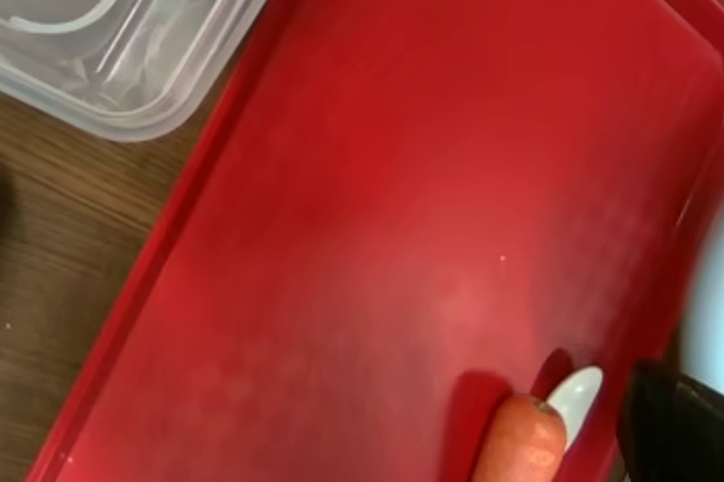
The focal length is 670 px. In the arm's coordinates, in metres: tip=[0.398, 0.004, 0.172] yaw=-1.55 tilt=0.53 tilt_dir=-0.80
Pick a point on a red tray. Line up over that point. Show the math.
Red tray: at (474, 152)
Going straight down, the gripper lands at: (111, 194)
Offset right in the picture: about 0.172 m
Offset up in the picture: about 0.011 m
Picture right, in the arm's axes = (cos(yaw), sin(yaw)) = (cos(-1.55), sin(-1.55)) = (0.021, -1.000)
Picture up, in the arm's axes = (-sin(yaw), cos(yaw)) = (1.000, 0.021)
Move = offset right * picture right + offset up * picture up = 0.172 * (0.021, -1.000) + 0.011 * (1.000, 0.021) = (0.015, -0.172) m
New position = tip + move = (0.398, 0.004) + (0.015, -0.172) = (0.413, -0.168) m
Length of the move = sqrt(0.015^2 + (-0.172)^2) = 0.173 m
Lined up before moving (within 0.02 m)? 0.173 >= 0.02, so no
